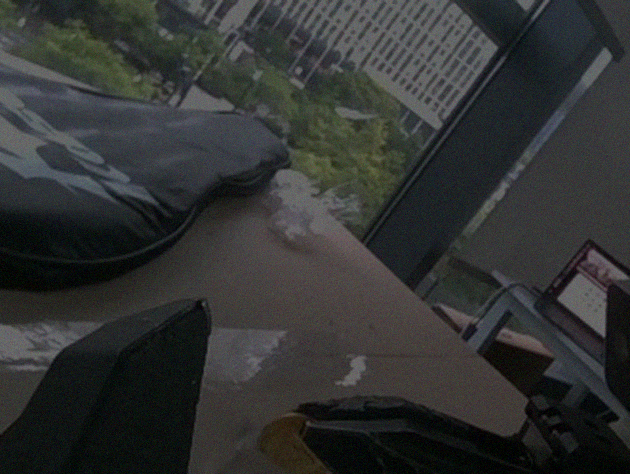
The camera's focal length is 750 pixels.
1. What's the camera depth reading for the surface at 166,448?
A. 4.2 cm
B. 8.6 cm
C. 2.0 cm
B
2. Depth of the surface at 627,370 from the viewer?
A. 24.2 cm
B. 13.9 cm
A
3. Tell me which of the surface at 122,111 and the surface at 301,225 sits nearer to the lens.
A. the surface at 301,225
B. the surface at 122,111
B
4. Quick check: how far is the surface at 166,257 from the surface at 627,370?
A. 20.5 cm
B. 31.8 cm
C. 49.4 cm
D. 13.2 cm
B
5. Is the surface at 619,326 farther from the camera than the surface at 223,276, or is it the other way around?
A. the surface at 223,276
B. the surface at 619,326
A
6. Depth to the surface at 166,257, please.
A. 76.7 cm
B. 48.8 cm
B
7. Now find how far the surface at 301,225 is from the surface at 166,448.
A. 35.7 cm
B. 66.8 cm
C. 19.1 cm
B
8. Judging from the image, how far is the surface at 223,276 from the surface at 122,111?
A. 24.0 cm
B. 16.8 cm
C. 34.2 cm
B
